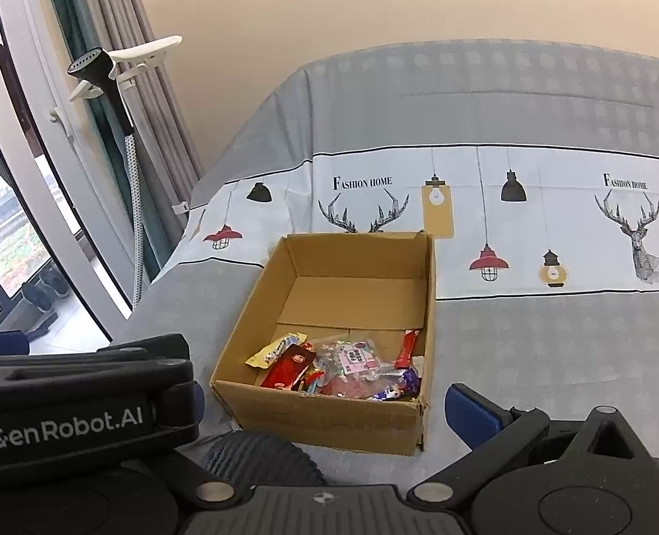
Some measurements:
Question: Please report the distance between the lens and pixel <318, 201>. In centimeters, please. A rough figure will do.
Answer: I'd say 79 centimeters.

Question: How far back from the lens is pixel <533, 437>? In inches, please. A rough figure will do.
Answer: That's 3 inches.

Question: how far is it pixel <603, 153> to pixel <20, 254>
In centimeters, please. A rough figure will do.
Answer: 286 centimeters or so.

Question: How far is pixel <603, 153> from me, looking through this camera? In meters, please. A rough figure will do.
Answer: The depth is 0.64 meters.

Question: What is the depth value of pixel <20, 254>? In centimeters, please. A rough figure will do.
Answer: Roughly 180 centimeters.

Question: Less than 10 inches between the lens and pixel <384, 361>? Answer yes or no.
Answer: no

